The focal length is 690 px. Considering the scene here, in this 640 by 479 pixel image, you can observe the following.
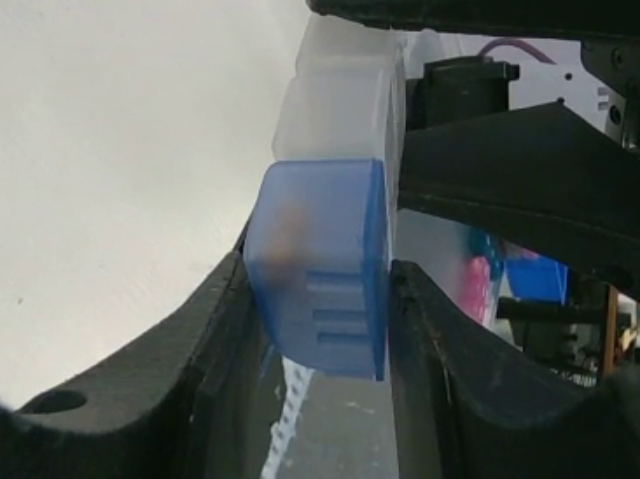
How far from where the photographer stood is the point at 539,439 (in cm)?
4.6

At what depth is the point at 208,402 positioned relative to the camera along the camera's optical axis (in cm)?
7.4

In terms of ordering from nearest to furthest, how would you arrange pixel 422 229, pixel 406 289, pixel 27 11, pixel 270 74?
pixel 406 289 → pixel 27 11 → pixel 270 74 → pixel 422 229

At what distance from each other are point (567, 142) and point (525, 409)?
0.514ft

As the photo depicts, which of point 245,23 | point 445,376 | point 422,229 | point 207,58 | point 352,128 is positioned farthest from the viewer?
point 422,229

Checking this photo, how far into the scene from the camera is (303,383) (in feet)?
1.748

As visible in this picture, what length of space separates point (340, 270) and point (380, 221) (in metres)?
0.013

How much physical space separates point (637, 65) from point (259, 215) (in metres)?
0.111

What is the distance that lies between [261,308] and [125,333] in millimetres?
257

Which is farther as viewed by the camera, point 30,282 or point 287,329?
point 30,282

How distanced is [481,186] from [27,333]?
0.226 m

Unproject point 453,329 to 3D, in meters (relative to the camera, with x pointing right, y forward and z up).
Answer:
(0.019, 0.099, -0.013)

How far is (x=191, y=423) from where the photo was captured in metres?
0.067

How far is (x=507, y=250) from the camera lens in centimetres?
99.5

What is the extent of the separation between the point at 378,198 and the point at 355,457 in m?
0.536

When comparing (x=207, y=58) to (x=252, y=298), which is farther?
(x=207, y=58)

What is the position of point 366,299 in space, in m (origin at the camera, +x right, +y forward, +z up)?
(0.008, 0.123, -0.010)

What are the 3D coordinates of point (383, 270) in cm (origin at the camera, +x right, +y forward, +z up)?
(1.2, 12.6, -0.5)

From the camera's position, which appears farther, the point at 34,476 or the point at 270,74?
the point at 270,74

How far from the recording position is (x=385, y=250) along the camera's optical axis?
12.9 centimetres

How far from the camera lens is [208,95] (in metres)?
0.419

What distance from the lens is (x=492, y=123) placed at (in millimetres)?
195

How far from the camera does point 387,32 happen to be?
0.155 metres
